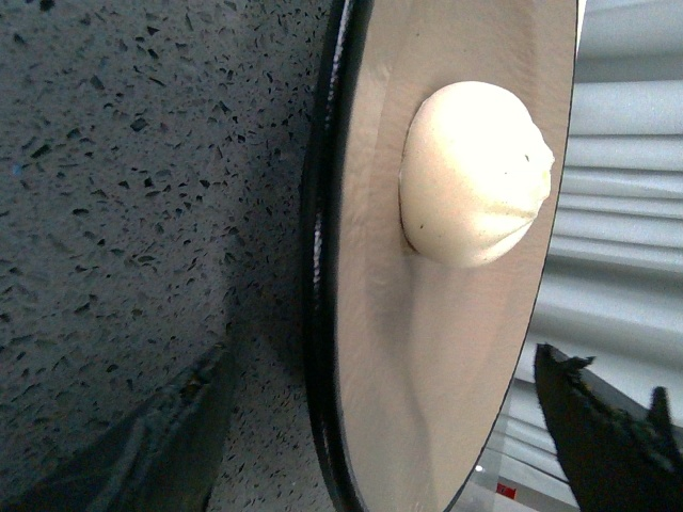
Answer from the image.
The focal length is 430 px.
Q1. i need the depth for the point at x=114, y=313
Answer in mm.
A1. Its depth is about 84 mm.

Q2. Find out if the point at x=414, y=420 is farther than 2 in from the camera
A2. yes

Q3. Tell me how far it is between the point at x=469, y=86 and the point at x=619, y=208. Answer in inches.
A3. Looks like 18.6 in.

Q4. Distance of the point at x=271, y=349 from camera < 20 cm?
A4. yes

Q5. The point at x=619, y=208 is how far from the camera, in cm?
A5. Roughly 49.2 cm.

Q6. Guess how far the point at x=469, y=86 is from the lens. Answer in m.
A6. Its depth is about 0.119 m.

